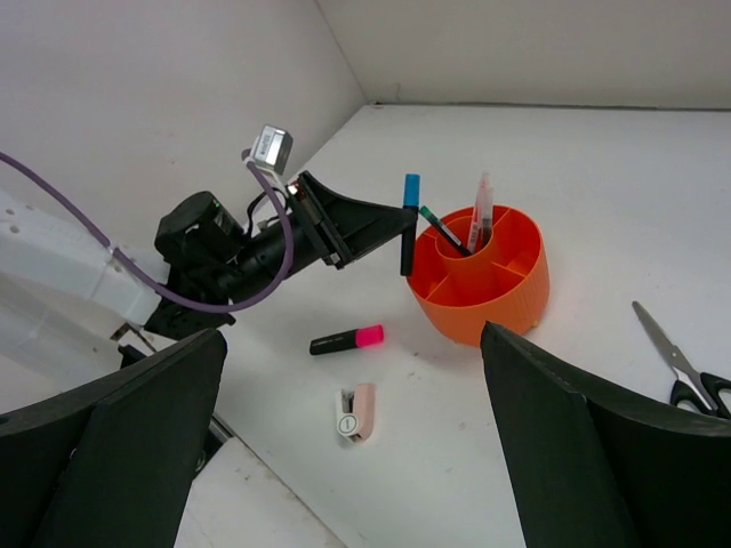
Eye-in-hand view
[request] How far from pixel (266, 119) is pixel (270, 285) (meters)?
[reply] 0.611
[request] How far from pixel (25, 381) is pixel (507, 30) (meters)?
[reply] 1.005
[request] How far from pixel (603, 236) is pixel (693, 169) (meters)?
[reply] 0.146
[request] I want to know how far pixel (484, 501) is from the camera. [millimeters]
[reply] 408
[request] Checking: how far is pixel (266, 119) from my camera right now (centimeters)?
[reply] 93.9
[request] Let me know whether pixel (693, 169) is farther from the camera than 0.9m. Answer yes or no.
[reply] no
